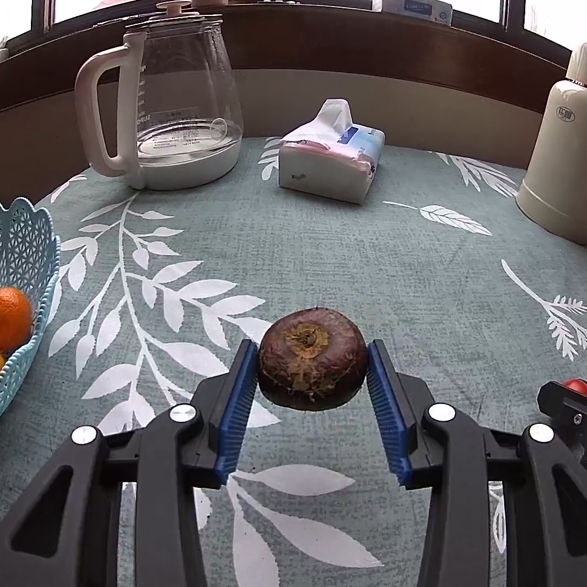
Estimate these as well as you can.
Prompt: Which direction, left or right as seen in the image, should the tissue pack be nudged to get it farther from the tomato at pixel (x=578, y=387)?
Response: left

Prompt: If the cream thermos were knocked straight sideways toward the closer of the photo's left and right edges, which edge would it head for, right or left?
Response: right

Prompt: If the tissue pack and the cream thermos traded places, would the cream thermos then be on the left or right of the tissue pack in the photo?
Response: left

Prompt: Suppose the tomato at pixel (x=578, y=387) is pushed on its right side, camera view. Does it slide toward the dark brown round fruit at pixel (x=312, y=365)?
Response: yes

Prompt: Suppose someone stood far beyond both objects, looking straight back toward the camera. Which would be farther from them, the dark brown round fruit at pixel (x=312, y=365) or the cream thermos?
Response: the dark brown round fruit

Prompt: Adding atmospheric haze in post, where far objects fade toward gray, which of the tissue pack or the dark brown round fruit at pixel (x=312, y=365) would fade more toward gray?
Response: the tissue pack

